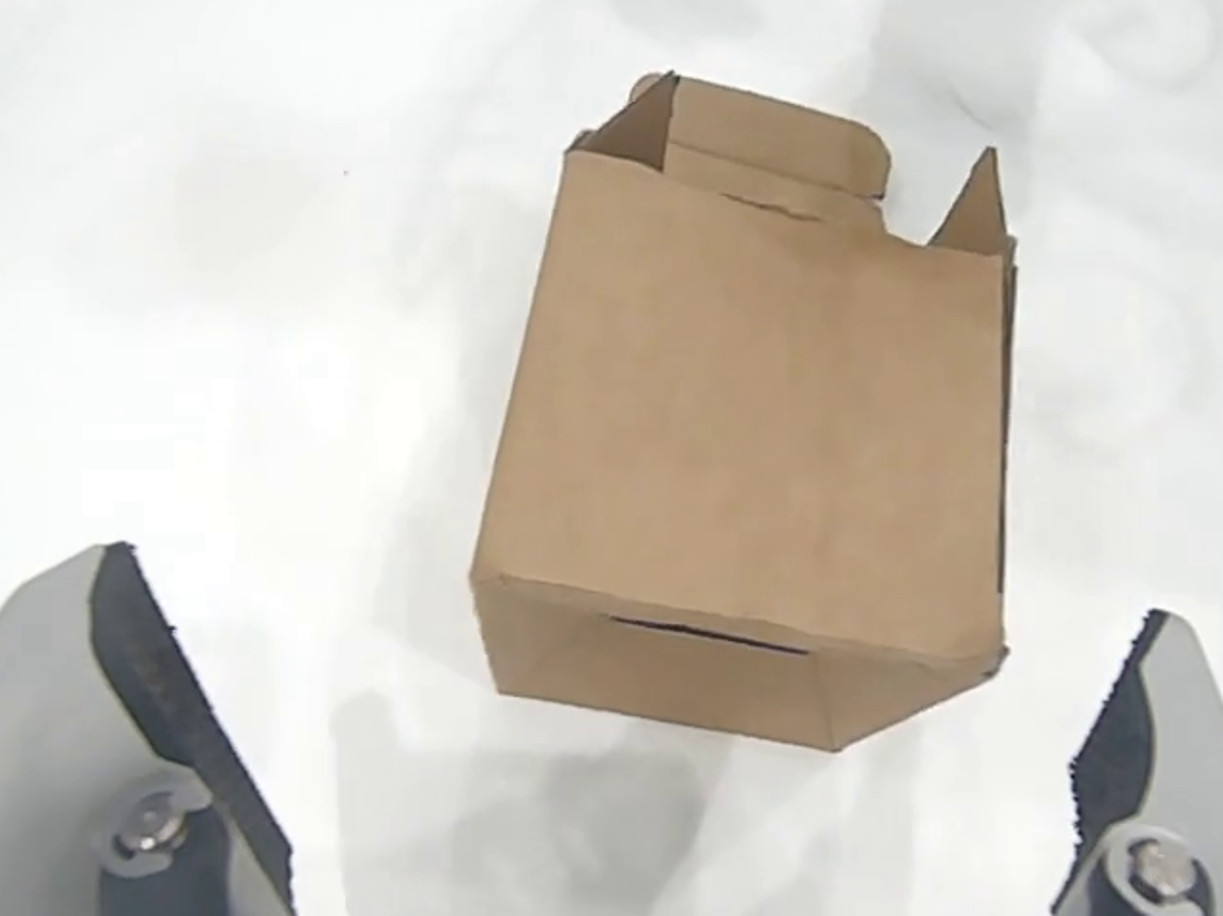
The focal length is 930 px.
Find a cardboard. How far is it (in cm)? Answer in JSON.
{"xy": [740, 517], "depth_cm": 13.9}
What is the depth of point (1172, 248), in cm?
28.2
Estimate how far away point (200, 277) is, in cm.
22.7
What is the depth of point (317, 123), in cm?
24.7
